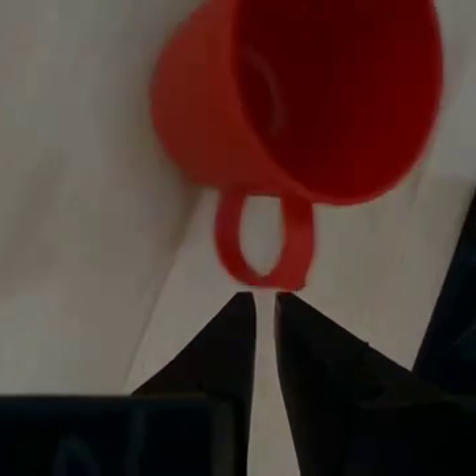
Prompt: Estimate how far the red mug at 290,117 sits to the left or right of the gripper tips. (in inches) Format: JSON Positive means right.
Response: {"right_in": 0.7}

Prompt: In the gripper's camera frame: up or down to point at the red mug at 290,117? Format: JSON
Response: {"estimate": "up"}

